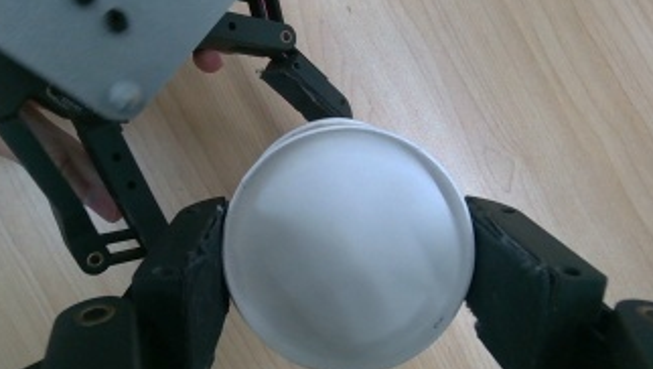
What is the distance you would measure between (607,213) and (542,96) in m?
0.082

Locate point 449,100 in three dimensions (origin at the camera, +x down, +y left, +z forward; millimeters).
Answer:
(-51, -75, 275)

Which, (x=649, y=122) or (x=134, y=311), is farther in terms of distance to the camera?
(x=649, y=122)

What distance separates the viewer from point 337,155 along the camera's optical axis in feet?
0.287

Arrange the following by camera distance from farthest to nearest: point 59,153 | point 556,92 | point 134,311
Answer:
point 556,92
point 59,153
point 134,311

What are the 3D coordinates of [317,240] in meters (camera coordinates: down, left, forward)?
(0.011, 0.002, 0.088)

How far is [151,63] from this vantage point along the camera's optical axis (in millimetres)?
103

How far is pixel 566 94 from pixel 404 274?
23.8cm

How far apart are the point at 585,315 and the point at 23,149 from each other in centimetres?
14.2

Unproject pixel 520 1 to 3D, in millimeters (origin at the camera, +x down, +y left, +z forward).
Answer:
(-110, -116, 274)

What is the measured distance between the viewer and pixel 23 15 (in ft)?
0.270

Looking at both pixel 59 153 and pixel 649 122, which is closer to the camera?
pixel 59 153

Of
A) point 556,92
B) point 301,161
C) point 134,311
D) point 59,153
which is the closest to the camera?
point 134,311

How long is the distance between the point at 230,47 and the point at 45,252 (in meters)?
0.209

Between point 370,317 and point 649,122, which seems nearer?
point 370,317

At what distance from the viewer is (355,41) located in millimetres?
275

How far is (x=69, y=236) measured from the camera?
5.31 inches

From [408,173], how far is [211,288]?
4.4 centimetres

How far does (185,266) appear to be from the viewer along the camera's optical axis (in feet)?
0.233

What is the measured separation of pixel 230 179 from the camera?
0.276 meters

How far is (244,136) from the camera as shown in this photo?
10.87 inches

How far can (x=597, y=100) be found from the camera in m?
0.275
